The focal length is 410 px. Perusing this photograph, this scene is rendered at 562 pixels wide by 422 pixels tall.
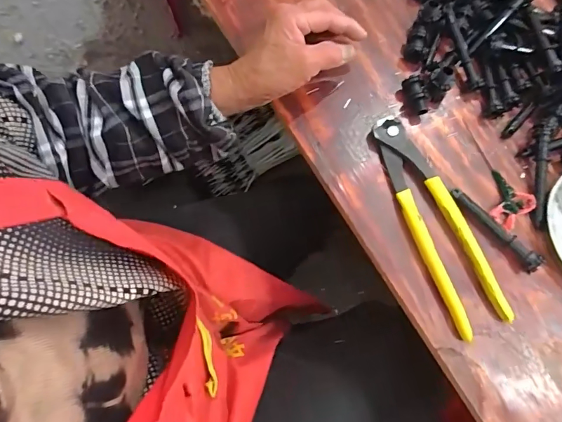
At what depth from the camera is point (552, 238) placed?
0.37 m

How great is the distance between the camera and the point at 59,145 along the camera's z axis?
0.35 metres

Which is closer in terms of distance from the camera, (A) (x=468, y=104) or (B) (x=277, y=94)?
(B) (x=277, y=94)

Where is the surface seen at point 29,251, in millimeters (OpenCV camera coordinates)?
(-125, 19, 218)

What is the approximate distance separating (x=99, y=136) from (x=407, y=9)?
35.0 centimetres

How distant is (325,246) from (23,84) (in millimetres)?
485

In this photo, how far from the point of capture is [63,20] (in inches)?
29.81

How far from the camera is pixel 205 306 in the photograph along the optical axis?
0.51m

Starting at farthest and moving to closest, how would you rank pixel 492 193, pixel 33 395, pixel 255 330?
pixel 255 330 → pixel 492 193 → pixel 33 395

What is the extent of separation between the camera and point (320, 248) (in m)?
0.70

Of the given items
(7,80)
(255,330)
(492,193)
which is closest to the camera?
(7,80)

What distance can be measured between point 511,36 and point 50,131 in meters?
0.46

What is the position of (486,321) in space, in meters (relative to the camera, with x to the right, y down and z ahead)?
(0.176, 0.092, 0.355)

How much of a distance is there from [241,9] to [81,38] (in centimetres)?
51.8

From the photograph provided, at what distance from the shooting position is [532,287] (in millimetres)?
362

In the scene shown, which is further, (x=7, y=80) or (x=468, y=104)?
(x=468, y=104)

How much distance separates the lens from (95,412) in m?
0.23

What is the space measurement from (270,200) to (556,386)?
0.45 m

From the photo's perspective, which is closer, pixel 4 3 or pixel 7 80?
pixel 7 80

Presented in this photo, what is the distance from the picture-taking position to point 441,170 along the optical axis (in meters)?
0.40

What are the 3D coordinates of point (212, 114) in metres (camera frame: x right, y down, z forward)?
(-0.062, -0.091, 0.378)

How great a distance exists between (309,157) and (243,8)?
194 mm

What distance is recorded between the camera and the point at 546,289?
1.189 ft
